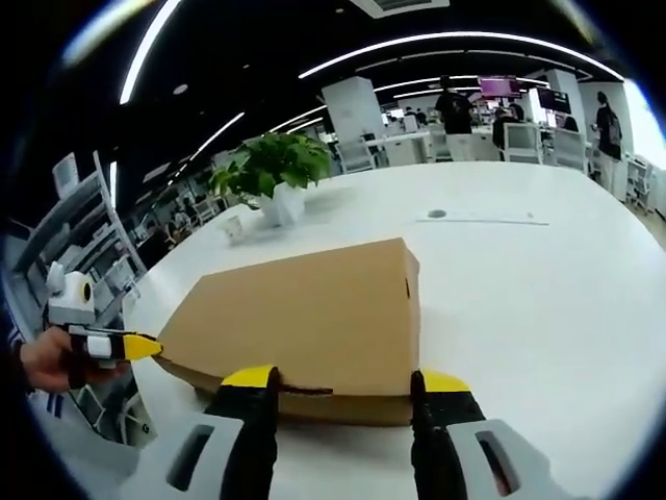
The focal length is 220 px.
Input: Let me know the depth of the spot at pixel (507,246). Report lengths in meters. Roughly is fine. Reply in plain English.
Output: The spot at pixel (507,246) is at a depth of 0.28 metres.
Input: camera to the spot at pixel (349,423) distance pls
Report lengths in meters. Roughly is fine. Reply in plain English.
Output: From the viewpoint of this photo, the spot at pixel (349,423) is 0.16 metres away.
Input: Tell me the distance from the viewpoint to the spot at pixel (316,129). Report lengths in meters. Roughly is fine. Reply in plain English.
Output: Relative to the camera, the spot at pixel (316,129) sits at a depth of 5.03 metres.
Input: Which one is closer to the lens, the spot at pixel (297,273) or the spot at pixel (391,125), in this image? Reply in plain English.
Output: In the comparison between the spot at pixel (297,273) and the spot at pixel (391,125), the closer to the camera is the spot at pixel (297,273).
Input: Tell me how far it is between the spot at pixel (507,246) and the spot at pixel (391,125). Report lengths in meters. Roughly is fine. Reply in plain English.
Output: From the spot at pixel (507,246) to the spot at pixel (391,125) it is 5.49 metres.
